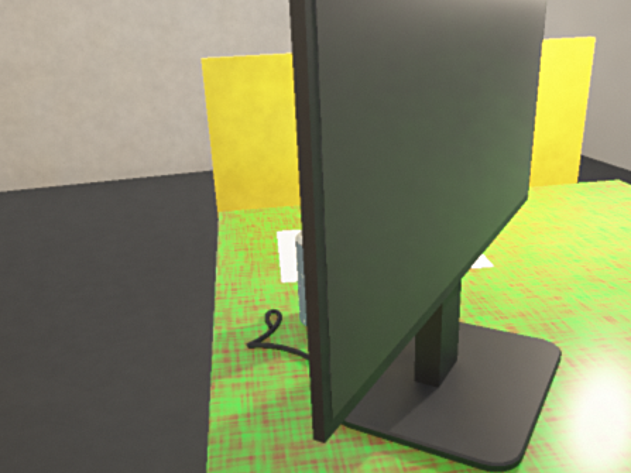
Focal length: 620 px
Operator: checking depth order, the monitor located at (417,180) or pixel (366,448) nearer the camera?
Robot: the monitor located at (417,180)
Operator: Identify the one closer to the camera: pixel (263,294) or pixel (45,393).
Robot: pixel (263,294)
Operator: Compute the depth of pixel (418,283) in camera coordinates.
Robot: 45.2 centimeters
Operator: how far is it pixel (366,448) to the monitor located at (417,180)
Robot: 24.0 centimeters
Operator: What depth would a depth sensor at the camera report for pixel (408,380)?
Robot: 59.2 centimeters
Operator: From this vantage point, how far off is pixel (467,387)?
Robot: 57.7 centimeters
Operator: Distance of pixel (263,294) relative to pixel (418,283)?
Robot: 39.1 centimeters
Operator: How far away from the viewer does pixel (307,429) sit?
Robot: 54.3 centimeters
